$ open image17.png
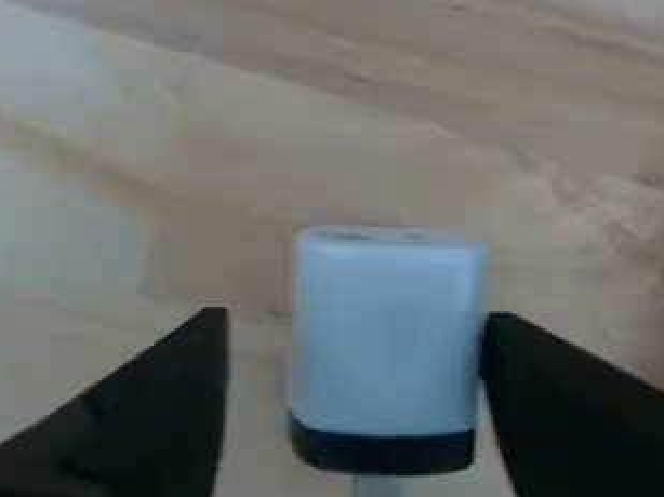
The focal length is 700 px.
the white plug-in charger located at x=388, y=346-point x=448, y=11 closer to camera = white plug-in charger located at x=388, y=346
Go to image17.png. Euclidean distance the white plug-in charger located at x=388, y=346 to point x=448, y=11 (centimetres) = 6.4
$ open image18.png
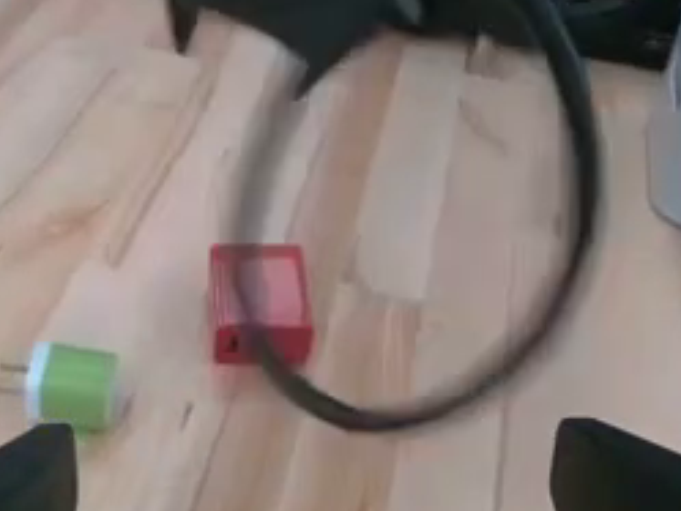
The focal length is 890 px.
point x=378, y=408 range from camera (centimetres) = 42.0
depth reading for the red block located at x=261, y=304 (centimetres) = 42.3
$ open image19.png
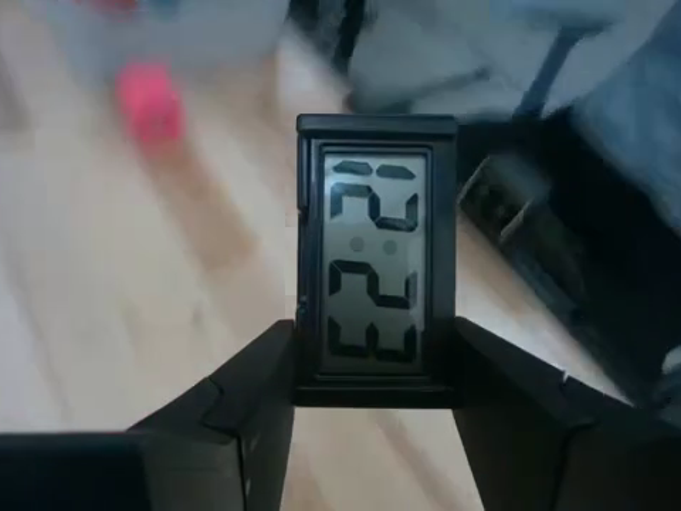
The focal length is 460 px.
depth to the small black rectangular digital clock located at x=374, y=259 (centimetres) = 9.9
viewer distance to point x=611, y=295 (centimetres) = 65.3
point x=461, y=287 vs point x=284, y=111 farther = point x=284, y=111
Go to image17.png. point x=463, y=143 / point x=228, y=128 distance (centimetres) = 4.4
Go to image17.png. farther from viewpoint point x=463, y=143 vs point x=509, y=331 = point x=463, y=143
